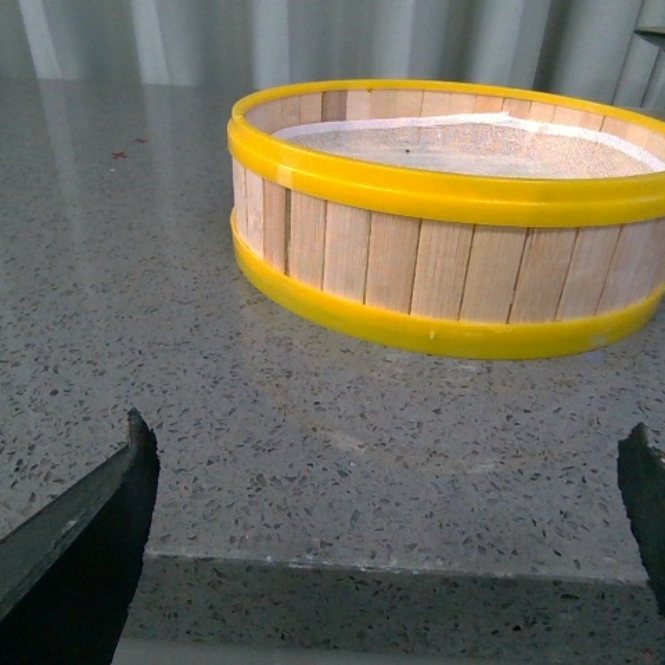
To center the gripper on the yellow-rimmed wooden steamer basket at 419,259, go left or right?
A) left B) right
B
Teleop check — nudging the hand 8 inches forward, would it still be short of the yellow-rimmed wooden steamer basket at 419,259?
A) No B) Yes
A
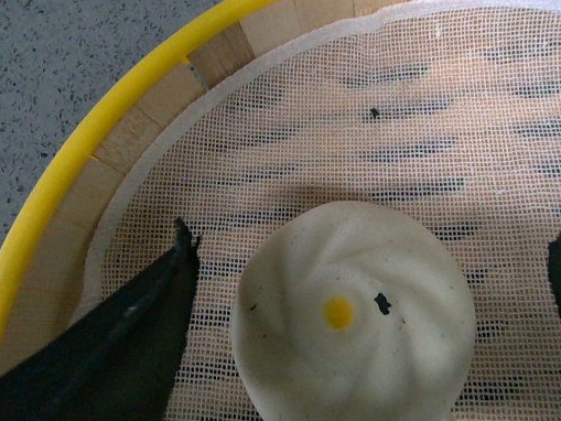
To center the gripper on the yellow-rimmed wooden steamer basket at 32,291, go left or right?
A) right B) left
B
